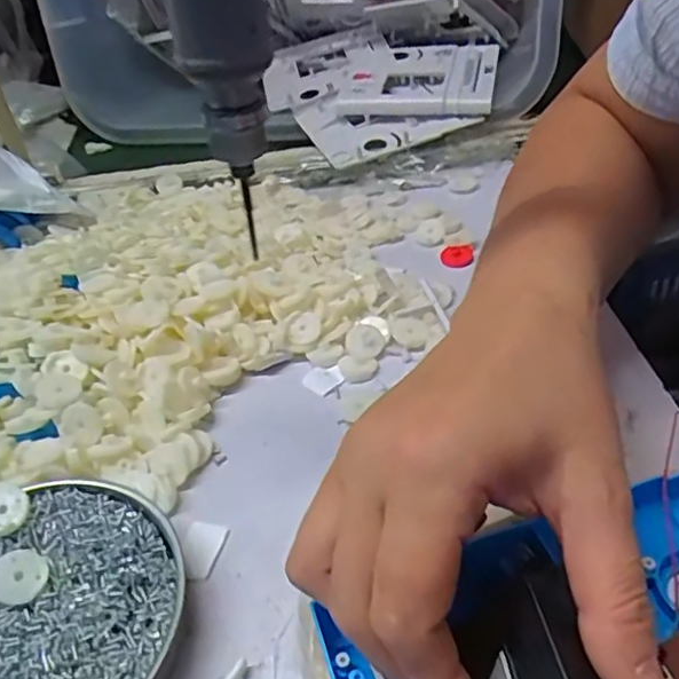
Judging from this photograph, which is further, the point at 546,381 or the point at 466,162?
the point at 466,162

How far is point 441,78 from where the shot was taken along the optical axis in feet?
2.049

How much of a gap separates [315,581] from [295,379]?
7.57 inches

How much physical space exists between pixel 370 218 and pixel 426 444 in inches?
14.07

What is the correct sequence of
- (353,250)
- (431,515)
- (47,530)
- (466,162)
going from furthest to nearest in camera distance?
1. (466,162)
2. (353,250)
3. (47,530)
4. (431,515)

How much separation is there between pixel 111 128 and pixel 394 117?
301mm

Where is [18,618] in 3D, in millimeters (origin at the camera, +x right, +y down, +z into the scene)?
(-137, 119, 279)

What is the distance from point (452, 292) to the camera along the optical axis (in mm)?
439

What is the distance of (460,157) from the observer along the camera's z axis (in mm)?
592

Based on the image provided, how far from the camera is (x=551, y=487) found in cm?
18.8

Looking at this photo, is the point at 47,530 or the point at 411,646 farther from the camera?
the point at 47,530

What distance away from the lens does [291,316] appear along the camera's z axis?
0.409m

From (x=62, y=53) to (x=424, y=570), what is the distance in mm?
727

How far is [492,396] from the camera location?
19.0cm

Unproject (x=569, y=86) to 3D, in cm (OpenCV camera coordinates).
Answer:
(13.1, -14.4, 37.6)

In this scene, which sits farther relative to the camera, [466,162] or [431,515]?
[466,162]

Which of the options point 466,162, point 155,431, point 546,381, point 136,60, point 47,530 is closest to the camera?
point 546,381

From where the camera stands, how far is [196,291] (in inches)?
16.63

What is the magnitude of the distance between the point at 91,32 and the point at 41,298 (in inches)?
15.68

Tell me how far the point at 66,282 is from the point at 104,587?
0.213m

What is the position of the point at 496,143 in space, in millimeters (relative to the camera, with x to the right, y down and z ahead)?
(141, -176, 590)

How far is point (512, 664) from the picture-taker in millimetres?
189

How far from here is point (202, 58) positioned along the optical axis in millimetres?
216
